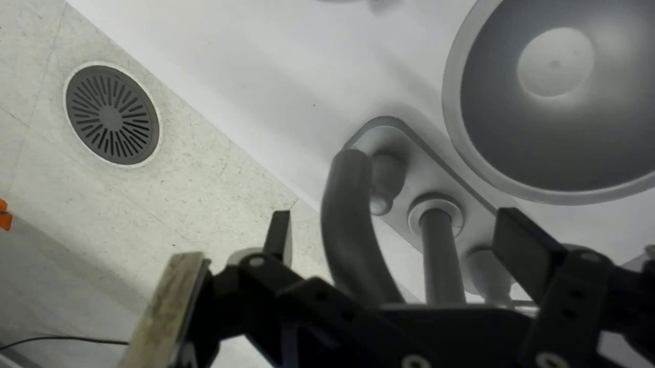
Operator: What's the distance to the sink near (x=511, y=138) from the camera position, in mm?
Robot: That's 260 mm.
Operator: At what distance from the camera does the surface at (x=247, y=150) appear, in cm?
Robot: It's roughly 31.3 cm from the lens.
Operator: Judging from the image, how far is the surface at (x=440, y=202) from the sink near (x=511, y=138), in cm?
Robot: I get 6.5 cm.
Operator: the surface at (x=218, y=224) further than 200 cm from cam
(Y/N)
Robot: N
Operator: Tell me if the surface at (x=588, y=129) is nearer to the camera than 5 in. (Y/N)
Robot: N
